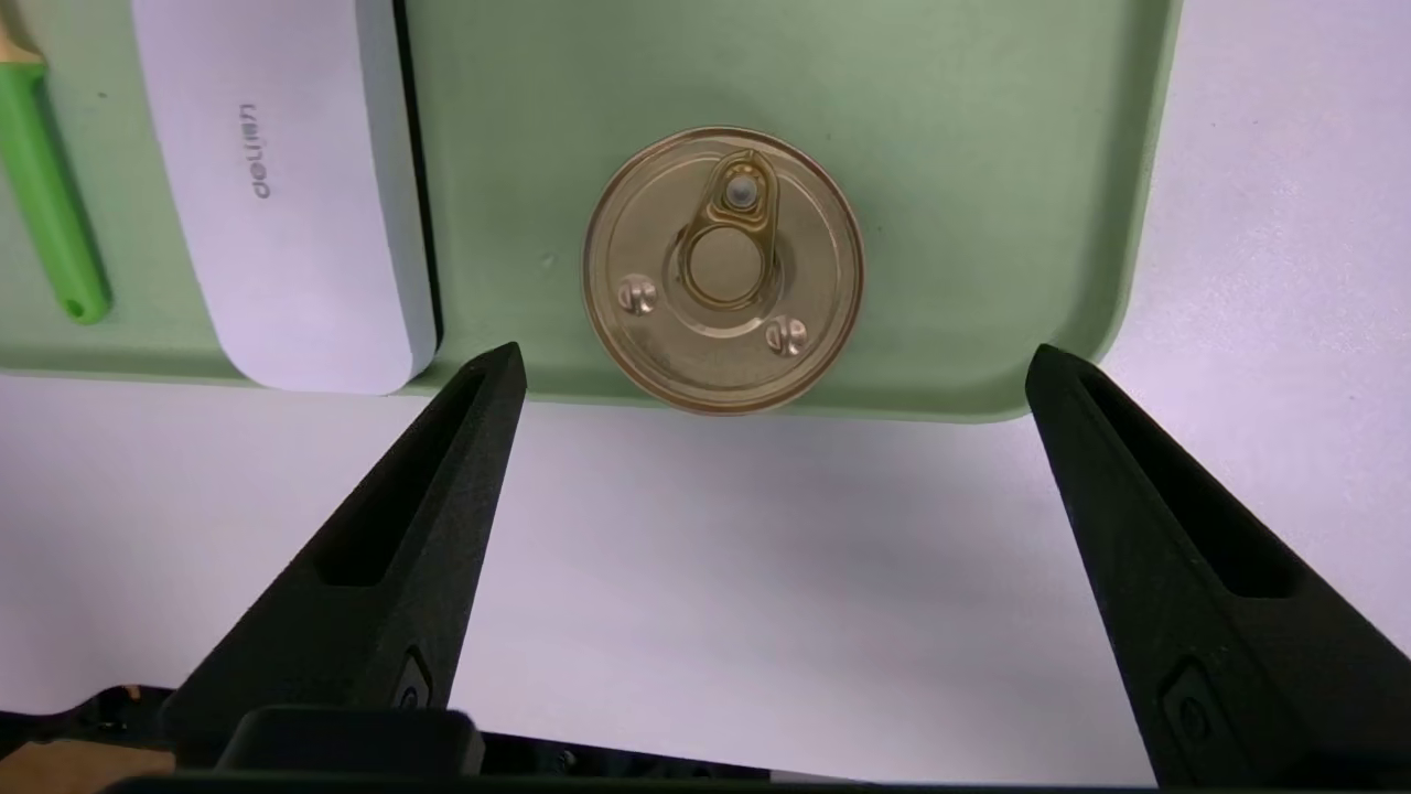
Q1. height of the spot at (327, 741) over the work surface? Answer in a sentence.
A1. Its height is 16.1cm.

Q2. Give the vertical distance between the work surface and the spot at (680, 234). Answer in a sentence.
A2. It's 3.6cm up.

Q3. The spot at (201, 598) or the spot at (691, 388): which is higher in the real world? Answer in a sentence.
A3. It's the spot at (691, 388).

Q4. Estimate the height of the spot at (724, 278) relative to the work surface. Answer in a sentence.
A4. It's 3.6cm up.

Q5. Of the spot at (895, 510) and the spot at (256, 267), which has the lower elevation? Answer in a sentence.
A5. The spot at (895, 510) is lower.

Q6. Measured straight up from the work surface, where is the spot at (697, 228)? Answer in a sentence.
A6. Its height is 3.6cm.

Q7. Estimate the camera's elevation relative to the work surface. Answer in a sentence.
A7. The camera is at 20.0cm.

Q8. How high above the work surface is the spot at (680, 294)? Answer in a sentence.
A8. It's 3.6cm up.

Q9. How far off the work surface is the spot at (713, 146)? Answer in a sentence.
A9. It's 3.5cm up.

